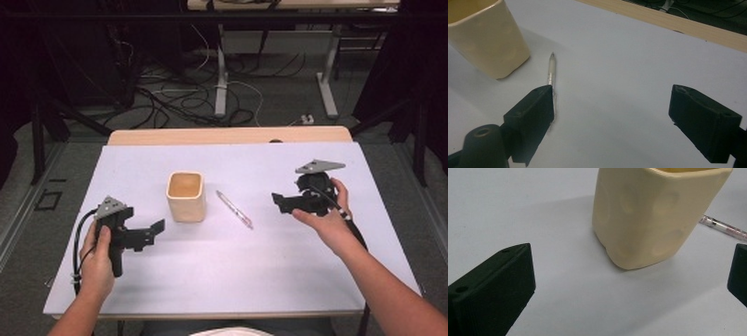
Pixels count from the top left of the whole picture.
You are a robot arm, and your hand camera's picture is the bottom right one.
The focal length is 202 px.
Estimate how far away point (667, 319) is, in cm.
18.2
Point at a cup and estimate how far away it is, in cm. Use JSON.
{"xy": [658, 202], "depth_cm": 13.7}
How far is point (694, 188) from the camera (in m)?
0.139
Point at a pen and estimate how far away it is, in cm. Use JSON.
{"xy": [726, 226], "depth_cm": 27.3}
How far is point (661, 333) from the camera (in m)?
0.172
